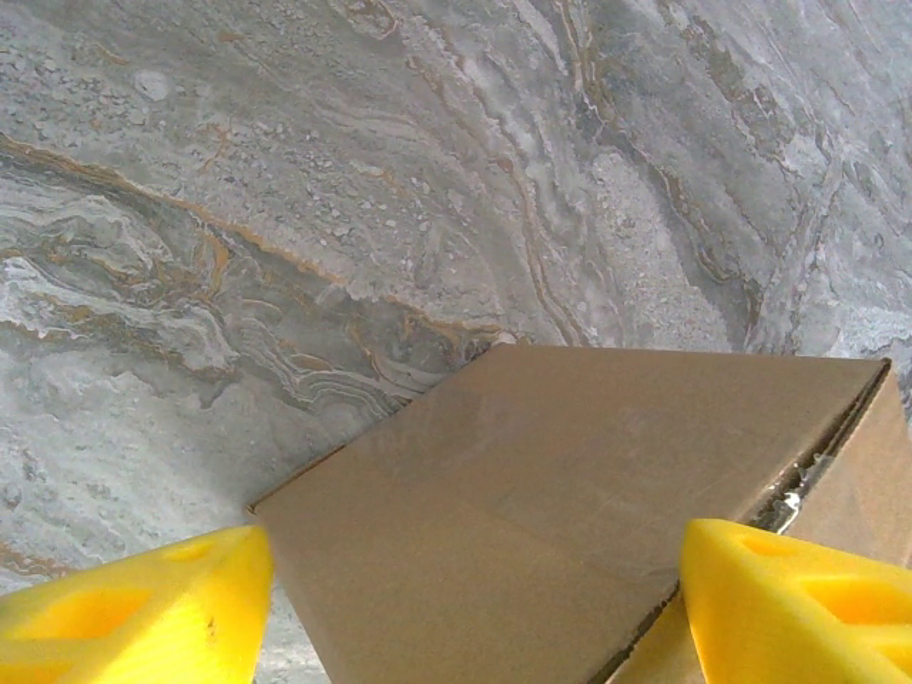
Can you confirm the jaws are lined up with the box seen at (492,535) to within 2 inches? yes
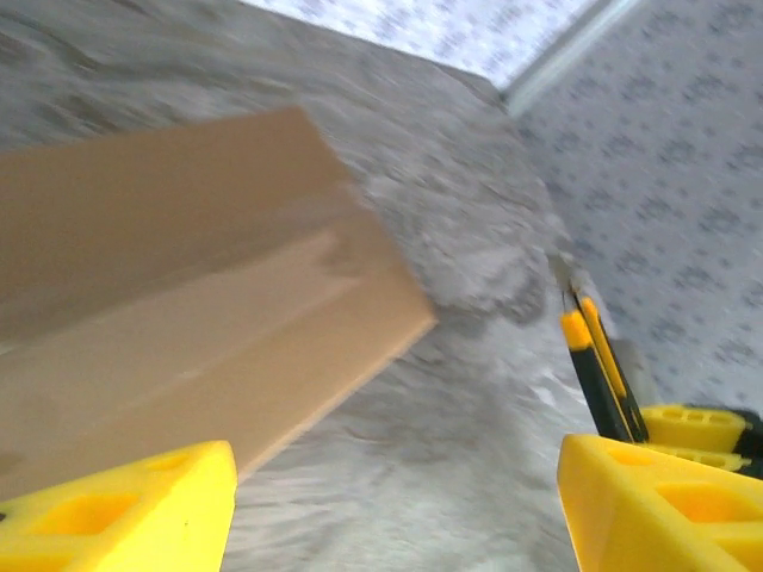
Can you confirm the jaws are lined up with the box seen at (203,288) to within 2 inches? no
